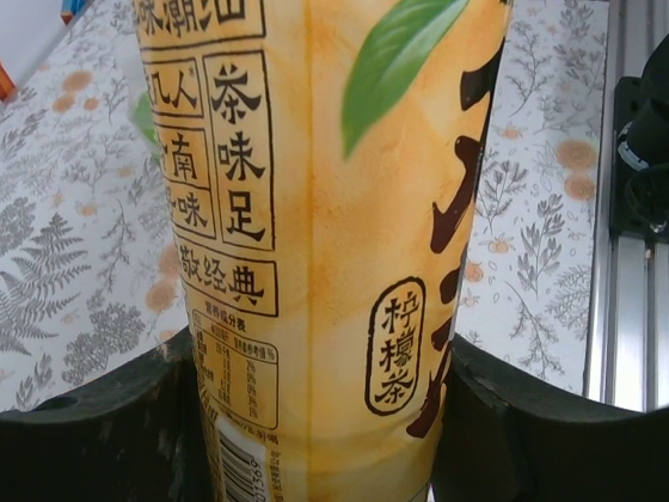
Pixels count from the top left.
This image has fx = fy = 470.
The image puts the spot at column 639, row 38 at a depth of 0.550 m.
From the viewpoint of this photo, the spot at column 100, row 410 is 0.067 m away.
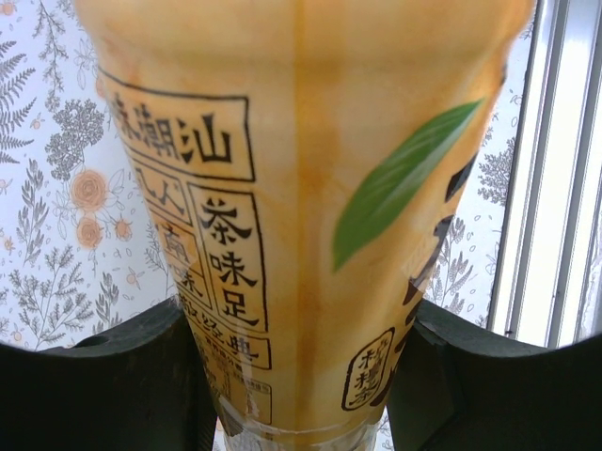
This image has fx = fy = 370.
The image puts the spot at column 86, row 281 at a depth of 0.365 m.
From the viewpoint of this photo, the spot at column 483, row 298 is 0.296 m away.
